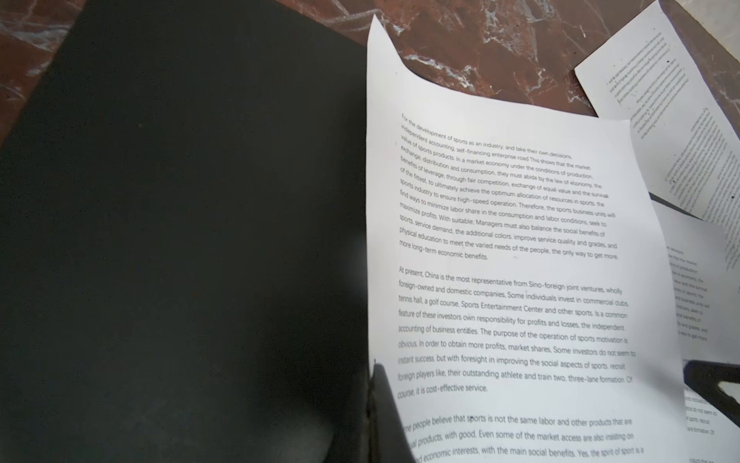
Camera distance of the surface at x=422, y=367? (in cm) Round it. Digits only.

13

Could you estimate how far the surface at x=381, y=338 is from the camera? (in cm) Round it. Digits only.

12

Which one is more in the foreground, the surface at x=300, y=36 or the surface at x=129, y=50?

surface at x=129, y=50

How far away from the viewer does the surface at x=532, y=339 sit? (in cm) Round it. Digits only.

14

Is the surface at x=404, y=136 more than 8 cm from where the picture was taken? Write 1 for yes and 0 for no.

1

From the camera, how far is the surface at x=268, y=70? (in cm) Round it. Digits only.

14

